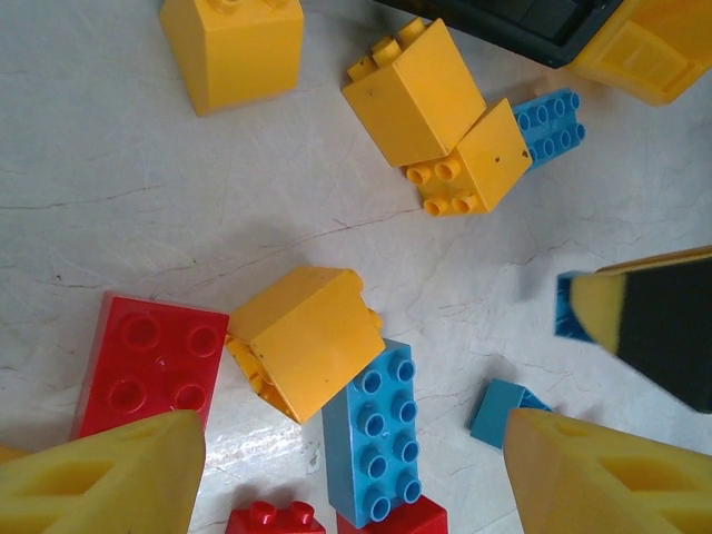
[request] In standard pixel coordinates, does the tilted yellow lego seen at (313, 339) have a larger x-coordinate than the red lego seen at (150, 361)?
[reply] yes
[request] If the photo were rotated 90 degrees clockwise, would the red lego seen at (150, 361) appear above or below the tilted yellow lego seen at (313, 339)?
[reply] above
